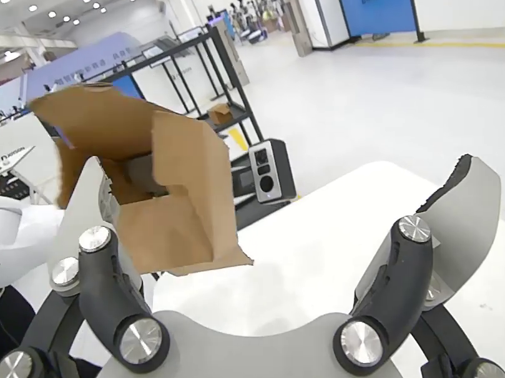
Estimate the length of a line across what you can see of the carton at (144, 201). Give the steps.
Actual size ≈ 9.7 cm
Edges: (121, 94), (159, 271)
Apparent size = √((159 - 121)² + (271 - 94)²) = 181 px
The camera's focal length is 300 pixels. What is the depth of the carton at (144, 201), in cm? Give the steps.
Depth = focal length · actual size / apparent size = 300 · 9.7 / 181 = 16.1 cm
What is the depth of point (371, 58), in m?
3.669
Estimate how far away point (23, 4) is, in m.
5.255
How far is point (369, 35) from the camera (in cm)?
463.3
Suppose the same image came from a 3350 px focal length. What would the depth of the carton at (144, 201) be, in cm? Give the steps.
Depth = focal length · actual size / apparent size = 3350 · 9.7 / 181 = 179.5 cm
